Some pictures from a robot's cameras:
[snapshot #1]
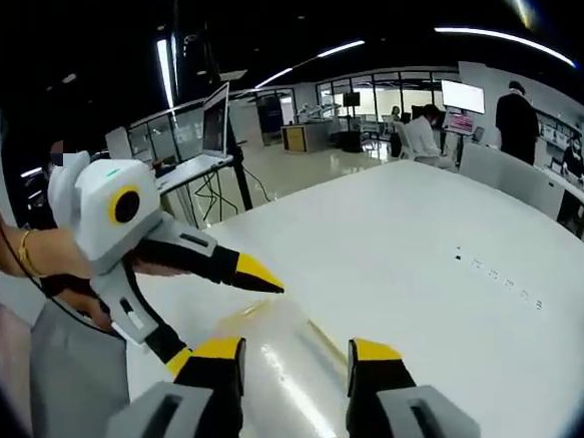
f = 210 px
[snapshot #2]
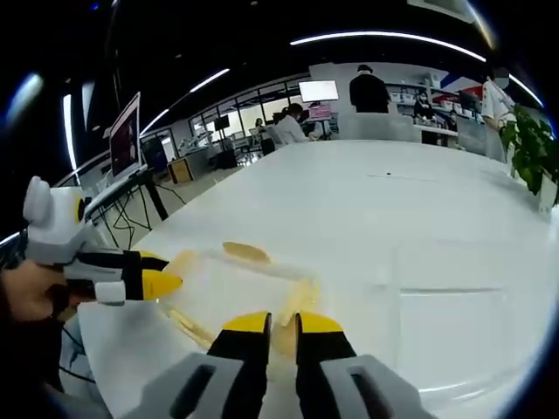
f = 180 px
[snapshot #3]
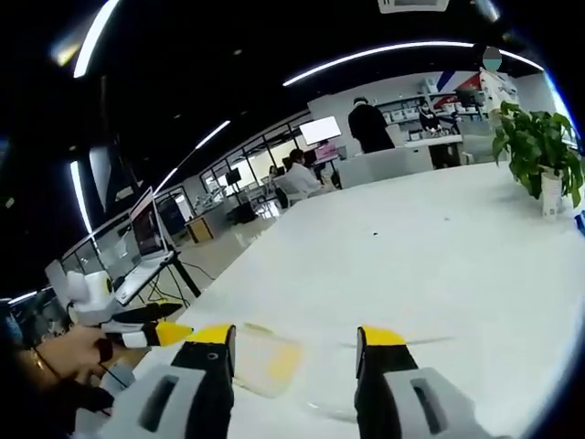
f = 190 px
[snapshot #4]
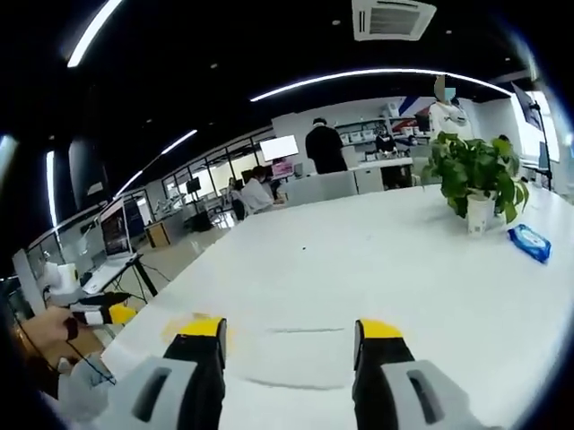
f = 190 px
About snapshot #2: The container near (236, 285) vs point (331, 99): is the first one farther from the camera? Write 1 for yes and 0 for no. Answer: 0
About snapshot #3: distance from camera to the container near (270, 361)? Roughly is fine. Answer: 0.25 m.
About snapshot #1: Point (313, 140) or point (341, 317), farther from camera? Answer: Point (313, 140).
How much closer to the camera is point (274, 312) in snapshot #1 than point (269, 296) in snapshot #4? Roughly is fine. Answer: 0.14 m.
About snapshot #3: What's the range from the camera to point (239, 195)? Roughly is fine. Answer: 5.07 m.
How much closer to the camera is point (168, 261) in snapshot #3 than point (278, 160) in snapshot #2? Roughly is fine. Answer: 0.15 m.
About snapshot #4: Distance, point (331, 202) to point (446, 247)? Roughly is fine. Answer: 0.75 m.
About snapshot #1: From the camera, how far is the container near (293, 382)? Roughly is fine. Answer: 0.18 m.
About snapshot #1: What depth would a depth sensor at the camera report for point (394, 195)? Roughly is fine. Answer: 0.56 m.
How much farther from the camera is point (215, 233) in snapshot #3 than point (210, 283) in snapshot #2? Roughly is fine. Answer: 4.24 m.
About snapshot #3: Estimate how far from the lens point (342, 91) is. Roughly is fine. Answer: 3.62 m.
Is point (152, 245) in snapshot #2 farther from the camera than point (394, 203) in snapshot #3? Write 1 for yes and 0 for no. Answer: 0
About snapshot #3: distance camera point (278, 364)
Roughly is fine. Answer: 0.24 m.
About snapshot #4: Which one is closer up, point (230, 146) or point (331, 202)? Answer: Point (331, 202).
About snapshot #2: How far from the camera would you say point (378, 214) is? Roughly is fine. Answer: 0.24 m.
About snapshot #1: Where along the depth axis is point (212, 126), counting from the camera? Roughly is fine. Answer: 0.65 m.
